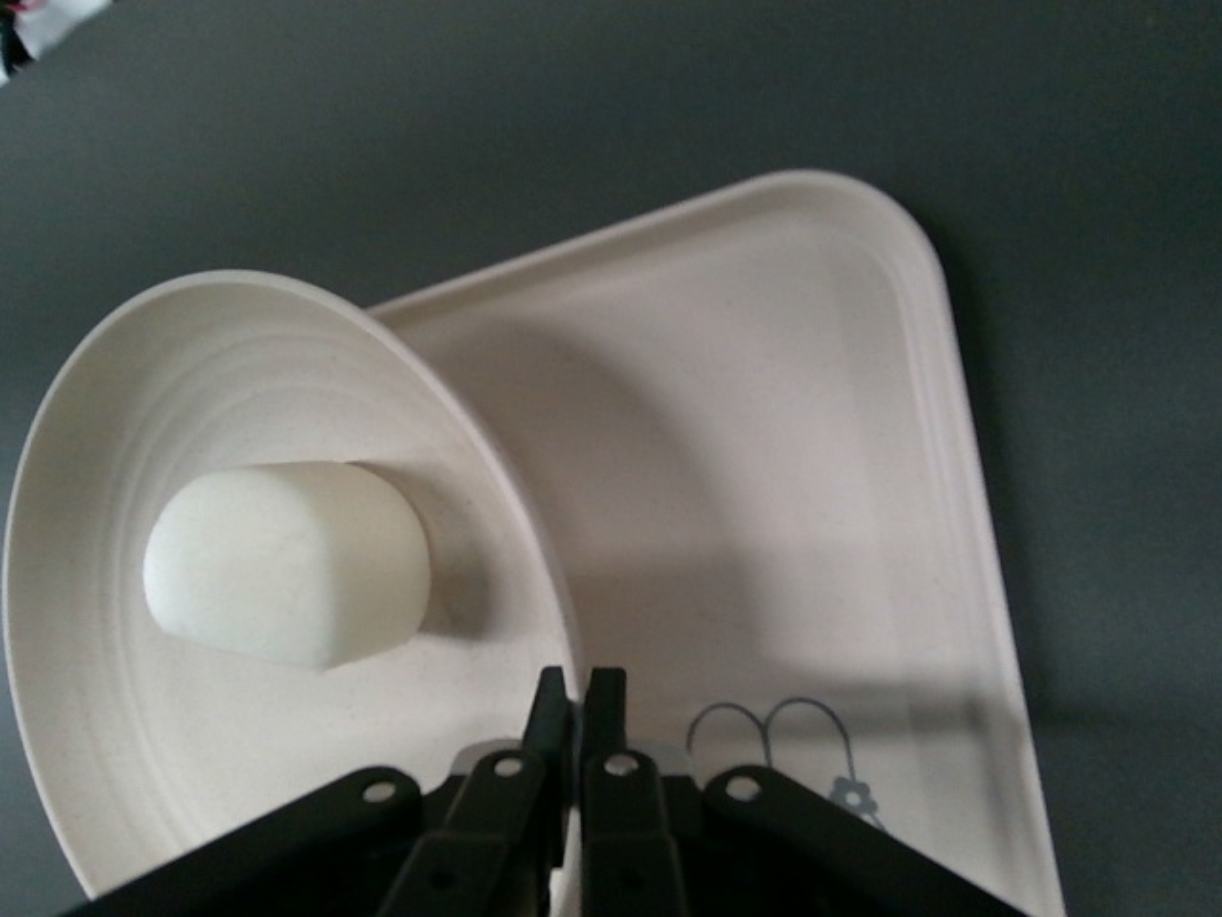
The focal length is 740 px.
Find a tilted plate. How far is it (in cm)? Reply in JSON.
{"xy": [96, 767], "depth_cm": 22.2}
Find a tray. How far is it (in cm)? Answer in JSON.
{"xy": [802, 383], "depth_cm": 17.5}
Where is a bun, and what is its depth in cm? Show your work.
Location: (289, 562)
Opposite edges: (286, 463), (286, 663)
Span in the image = 663 − 463 = 200 px
True span ≈ 4.4 cm
Distance from the camera = focal length × true span / span in the image = 740 × 4.4 / 200 = 16.3 cm
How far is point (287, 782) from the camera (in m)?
0.22
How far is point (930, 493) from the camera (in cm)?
16.3
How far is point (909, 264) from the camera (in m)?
0.16
